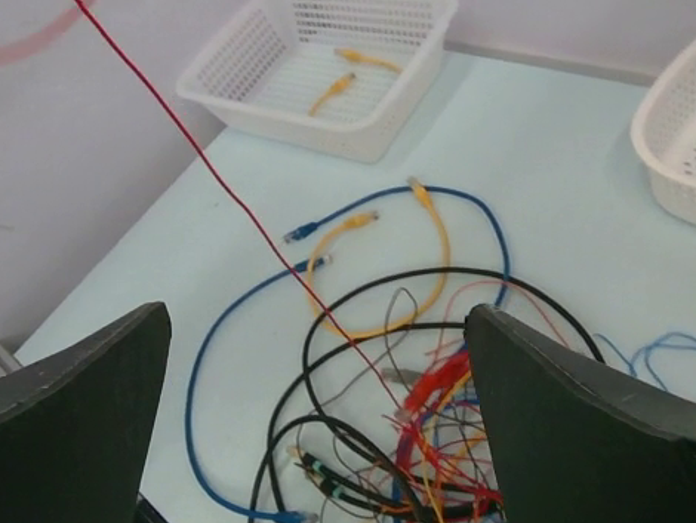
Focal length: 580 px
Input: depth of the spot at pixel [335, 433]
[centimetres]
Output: approx. 55.8 cm
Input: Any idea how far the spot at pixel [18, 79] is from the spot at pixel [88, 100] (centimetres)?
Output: approx. 9.4 cm
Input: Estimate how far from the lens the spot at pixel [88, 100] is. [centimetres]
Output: approx. 76.1 cm
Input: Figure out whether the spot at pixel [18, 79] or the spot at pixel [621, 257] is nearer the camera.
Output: the spot at pixel [621, 257]
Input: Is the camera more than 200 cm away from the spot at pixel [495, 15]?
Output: no
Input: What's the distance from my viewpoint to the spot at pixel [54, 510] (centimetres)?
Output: approx. 8.5 cm
